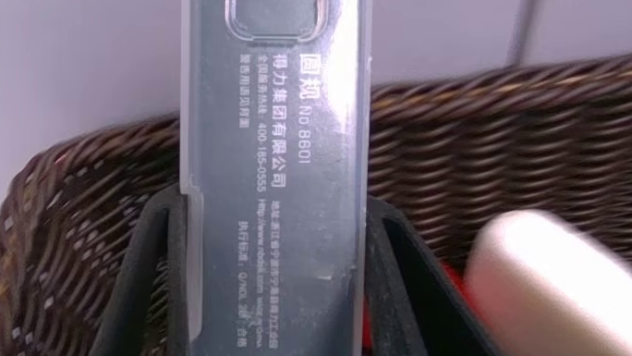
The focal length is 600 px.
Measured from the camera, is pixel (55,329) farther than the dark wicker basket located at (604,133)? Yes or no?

No

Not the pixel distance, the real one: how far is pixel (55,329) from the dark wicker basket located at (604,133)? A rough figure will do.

About 20 centimeters, straight-line.

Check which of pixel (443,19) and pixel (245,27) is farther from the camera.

Looks like pixel (443,19).

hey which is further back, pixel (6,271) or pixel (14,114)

pixel (14,114)

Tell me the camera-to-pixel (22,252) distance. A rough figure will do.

It's about 18 centimeters away.

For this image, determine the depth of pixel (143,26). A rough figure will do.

Looks like 19 centimeters.

